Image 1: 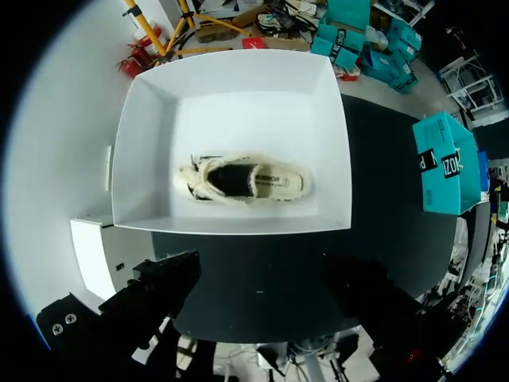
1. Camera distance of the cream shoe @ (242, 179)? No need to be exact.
about 11 in
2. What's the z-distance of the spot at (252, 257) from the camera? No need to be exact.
about 14 in
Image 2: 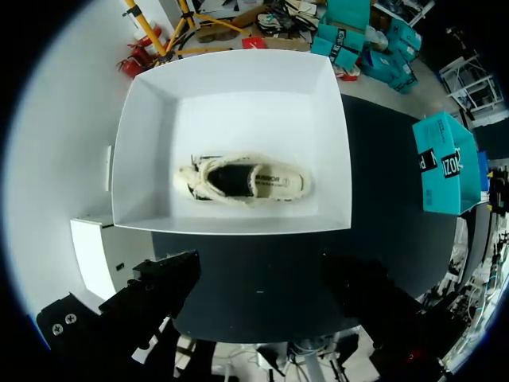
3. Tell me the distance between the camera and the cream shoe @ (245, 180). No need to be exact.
about 11 in
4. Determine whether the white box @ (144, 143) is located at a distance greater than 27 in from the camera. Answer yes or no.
no
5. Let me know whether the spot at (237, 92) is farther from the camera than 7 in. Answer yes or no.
yes
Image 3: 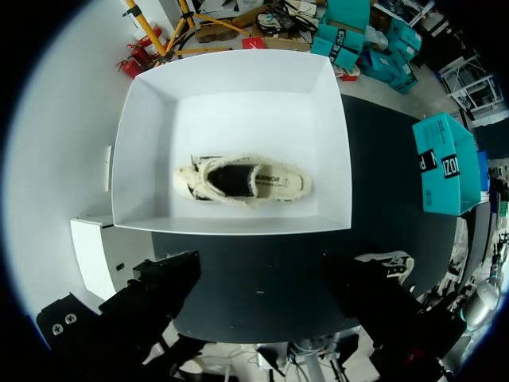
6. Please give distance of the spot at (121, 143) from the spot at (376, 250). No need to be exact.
about 25 in
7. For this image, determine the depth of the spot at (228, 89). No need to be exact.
about 13 in
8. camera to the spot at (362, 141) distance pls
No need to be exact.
about 14 in
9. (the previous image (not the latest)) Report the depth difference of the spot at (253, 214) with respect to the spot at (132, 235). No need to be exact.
about -20 in
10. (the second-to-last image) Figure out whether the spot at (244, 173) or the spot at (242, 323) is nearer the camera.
the spot at (244, 173)
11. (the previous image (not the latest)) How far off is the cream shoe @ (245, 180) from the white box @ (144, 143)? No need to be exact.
about 10 in
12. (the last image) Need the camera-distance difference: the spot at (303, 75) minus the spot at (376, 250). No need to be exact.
about -3 in
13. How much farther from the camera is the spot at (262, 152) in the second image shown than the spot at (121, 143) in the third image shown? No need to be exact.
5 in
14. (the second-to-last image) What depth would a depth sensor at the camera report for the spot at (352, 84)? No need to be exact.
about 32 in
